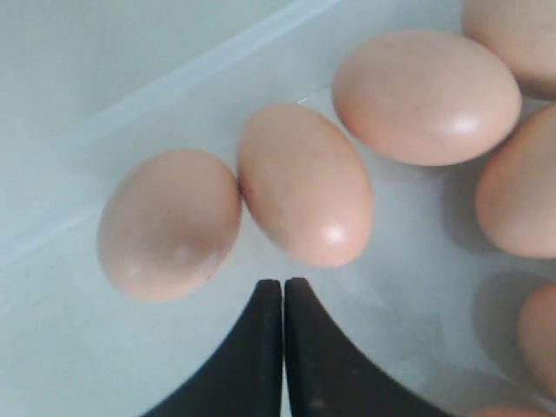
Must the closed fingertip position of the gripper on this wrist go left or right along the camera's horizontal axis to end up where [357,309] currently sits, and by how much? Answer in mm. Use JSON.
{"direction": "right", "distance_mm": 31}

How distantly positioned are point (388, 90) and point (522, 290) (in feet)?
0.330

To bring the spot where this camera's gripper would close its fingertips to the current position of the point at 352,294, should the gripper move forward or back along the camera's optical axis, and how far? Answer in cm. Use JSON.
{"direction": "forward", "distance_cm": 5.2}

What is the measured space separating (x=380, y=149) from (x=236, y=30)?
0.086 m

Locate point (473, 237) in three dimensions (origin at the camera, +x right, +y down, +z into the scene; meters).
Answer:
(0.079, 0.019, 0.172)

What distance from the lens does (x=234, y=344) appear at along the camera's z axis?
8.3cm

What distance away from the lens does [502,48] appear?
0.133m

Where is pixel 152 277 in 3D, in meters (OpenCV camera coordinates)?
(-0.037, 0.026, 0.128)

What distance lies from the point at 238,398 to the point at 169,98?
14.0 centimetres

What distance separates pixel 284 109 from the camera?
14.8 cm

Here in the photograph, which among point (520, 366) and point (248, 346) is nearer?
point (248, 346)

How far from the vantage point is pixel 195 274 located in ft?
0.431

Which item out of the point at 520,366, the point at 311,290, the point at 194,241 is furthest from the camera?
the point at 520,366

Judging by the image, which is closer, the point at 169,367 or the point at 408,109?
the point at 408,109

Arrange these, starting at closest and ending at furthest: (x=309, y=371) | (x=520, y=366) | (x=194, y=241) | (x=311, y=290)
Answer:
(x=309, y=371) → (x=311, y=290) → (x=194, y=241) → (x=520, y=366)

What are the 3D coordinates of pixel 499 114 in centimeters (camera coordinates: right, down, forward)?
(6.6, -2.3, 12.7)

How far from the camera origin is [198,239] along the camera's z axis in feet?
0.421

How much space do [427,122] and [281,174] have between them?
1.80 inches

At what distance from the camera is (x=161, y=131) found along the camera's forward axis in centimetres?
17.9

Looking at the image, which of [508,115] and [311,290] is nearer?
[311,290]

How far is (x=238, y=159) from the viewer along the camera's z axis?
0.467 feet

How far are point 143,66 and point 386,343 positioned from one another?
0.493 ft

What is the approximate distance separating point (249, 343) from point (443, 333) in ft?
0.377

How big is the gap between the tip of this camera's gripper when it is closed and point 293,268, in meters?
0.053

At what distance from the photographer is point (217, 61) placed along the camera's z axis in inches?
7.10

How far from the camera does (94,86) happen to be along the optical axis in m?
0.181

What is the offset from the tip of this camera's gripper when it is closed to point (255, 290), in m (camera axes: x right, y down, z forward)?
(-0.007, -0.009, -0.012)
